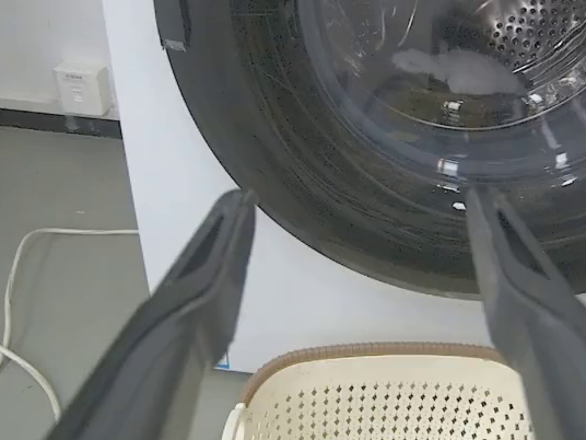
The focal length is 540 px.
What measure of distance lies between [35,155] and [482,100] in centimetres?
96.1

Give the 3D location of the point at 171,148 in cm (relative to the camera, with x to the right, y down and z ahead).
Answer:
(-10.7, -6.3, 48.7)

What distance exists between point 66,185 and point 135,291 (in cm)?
34.0

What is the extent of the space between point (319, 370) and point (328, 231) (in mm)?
154

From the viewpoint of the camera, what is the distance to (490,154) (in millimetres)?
453

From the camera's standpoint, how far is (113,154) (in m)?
1.118

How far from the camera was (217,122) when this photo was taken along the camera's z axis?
0.427 metres

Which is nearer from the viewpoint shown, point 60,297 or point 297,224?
point 297,224

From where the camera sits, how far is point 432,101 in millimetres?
446

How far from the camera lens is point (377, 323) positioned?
0.572m

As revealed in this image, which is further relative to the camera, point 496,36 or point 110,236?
point 110,236

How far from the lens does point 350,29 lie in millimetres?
419

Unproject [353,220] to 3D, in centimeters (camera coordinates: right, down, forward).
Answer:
(5.1, 0.1, 45.4)

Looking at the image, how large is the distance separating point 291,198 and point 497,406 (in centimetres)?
30.9

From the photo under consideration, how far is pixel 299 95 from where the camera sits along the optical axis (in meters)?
0.423

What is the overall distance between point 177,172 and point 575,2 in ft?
1.201

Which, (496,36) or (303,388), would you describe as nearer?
(496,36)

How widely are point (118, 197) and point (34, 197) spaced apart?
147 millimetres

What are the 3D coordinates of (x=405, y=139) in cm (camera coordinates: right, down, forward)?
(9.8, -7.0, 46.4)

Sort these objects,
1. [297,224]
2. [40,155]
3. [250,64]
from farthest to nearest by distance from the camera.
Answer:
[40,155] → [297,224] → [250,64]

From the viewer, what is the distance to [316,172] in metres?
0.442

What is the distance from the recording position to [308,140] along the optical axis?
43.3 cm

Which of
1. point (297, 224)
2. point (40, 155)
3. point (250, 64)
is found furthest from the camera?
point (40, 155)
